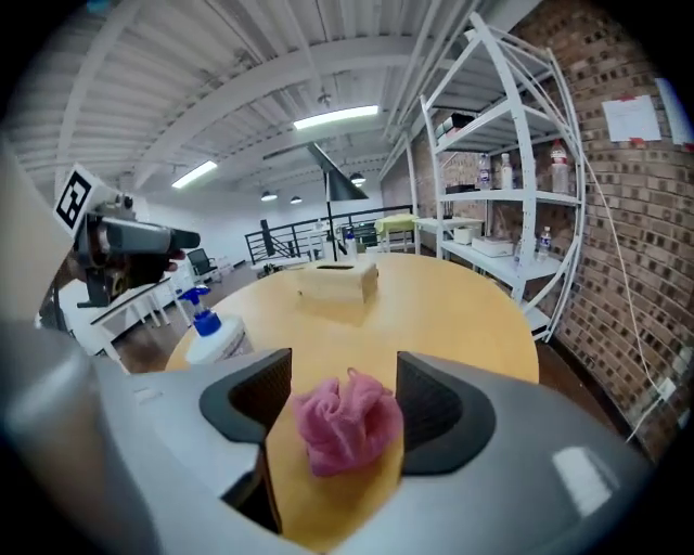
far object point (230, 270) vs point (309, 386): Point (230, 270).
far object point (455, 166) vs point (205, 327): Point (455, 166).
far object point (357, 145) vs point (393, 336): Point (357, 145).
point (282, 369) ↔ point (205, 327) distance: 14.9 cm.
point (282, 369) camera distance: 7.7 cm.
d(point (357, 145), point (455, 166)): 281.9 cm.
